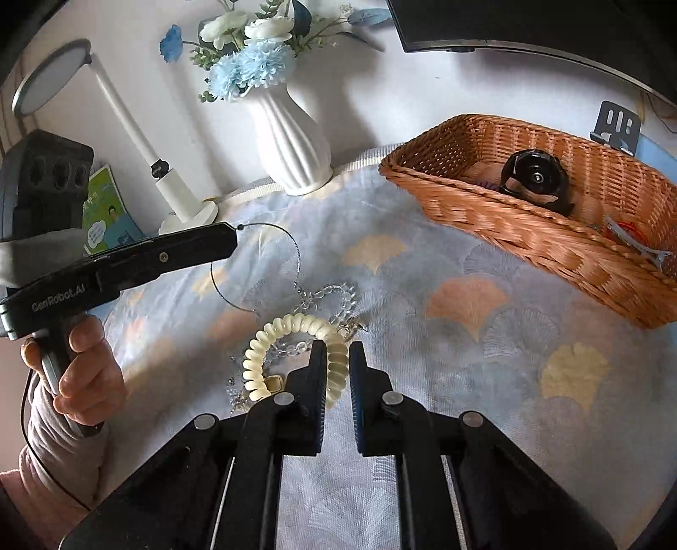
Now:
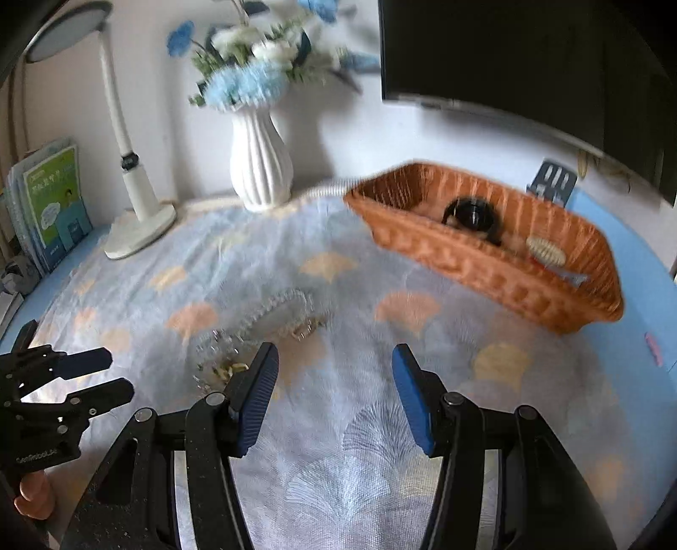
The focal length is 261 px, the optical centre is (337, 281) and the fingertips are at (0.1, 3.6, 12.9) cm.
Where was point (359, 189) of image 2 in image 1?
[397, 159]
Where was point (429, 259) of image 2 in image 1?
[490, 235]
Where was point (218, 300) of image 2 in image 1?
[257, 302]
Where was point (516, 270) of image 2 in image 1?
[590, 247]
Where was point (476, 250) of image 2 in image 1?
[542, 222]
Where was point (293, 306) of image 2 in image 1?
[333, 304]
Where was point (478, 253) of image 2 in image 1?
[545, 226]
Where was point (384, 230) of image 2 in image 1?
[433, 203]
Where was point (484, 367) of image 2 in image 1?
[553, 378]
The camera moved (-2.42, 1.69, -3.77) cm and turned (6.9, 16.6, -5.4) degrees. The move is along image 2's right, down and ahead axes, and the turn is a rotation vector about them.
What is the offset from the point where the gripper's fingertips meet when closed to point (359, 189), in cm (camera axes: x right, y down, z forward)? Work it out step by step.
In image 1: (397, 159)
Lens distortion: too large to triangulate
Depth: about 26.2 cm
Right of the camera: about 2.3 cm
Down from the camera: about -9.6 cm
Offset = (right, down, depth) - fingertips = (2.3, -9.6, 26.2) - (0.1, 3.6, 12.9) = (2.2, -13.2, 13.3) cm
Between the fingers? no
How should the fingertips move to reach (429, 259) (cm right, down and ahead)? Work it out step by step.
In image 1: (490, 235)
Lens distortion: too large to triangulate
Depth: about 24.1 cm
Right of the camera: about 8.9 cm
Down from the camera: about -2.1 cm
Offset = (right, down, depth) - fingertips = (8.9, -2.1, 24.1) - (0.1, 3.6, 12.9) = (8.8, -5.7, 11.2) cm
Between the fingers? no
